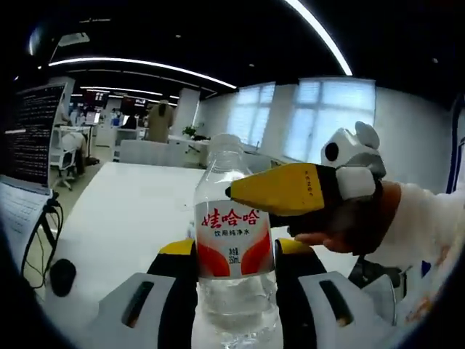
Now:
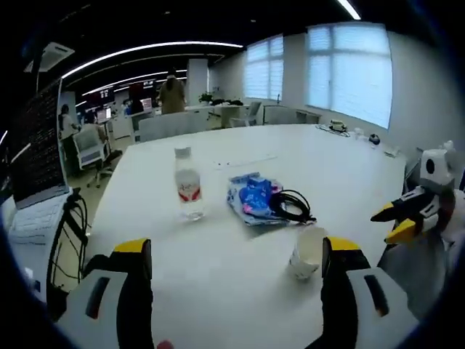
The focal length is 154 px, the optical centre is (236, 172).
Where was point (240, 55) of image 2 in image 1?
[231, 96]
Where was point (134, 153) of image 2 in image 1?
[111, 170]
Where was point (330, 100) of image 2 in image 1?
[307, 154]
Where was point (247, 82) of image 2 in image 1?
[231, 124]
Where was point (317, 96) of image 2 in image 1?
[296, 148]
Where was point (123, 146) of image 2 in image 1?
[101, 155]
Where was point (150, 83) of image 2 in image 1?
[142, 103]
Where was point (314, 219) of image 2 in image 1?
hidden
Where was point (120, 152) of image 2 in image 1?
[98, 161]
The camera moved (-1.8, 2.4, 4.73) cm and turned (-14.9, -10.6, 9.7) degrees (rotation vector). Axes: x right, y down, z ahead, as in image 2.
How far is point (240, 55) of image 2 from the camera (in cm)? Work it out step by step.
Same point in image 1: (231, 96)
Lens distortion: too large to triangulate
Depth by eye ≈ 393.0 cm
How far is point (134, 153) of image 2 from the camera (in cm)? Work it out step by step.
Same point in image 1: (111, 170)
Lens distortion: too large to triangulate
Depth by eye ≈ 73.9 cm
